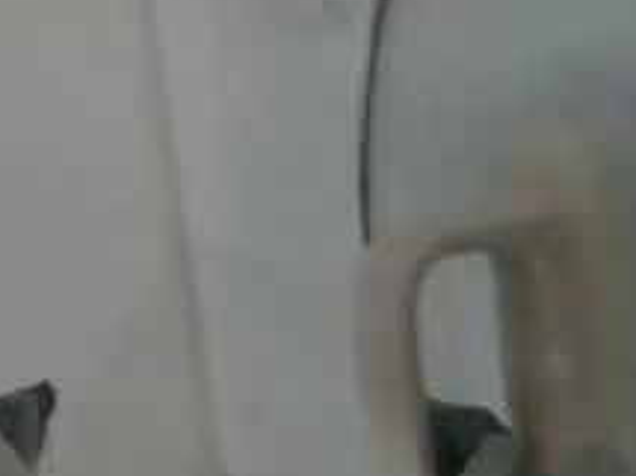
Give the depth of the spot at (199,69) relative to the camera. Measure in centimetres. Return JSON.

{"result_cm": 51.4}

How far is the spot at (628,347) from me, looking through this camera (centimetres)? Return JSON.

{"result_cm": 26.9}

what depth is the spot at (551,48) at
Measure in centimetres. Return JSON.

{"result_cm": 24.4}

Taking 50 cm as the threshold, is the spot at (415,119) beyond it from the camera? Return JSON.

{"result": false}

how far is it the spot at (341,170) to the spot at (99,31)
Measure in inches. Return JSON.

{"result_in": 10.6}

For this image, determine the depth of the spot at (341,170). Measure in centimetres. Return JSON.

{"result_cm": 37.5}

